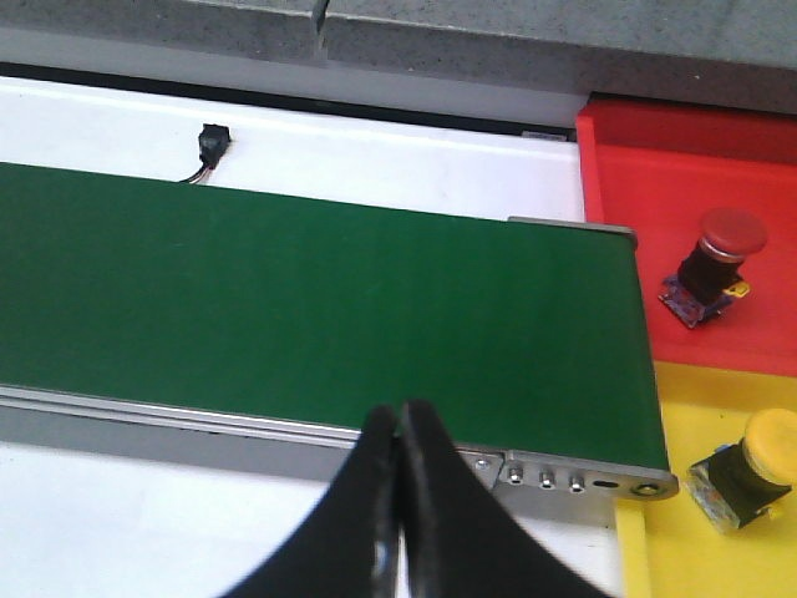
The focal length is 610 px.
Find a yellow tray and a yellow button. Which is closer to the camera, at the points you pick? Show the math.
Yellow tray: pixel (676, 557), depth ≈ 32.3 cm
Yellow button: pixel (770, 435), depth ≈ 28.9 cm
Comparison: 28.9 < 32.3
Closer to the camera: yellow button
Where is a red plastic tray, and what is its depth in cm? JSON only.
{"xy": [660, 162], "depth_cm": 52.2}
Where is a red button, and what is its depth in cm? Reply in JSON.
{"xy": [735, 231], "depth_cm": 36.6}
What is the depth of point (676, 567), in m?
0.320
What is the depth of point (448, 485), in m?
0.084
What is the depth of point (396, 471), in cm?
9.1
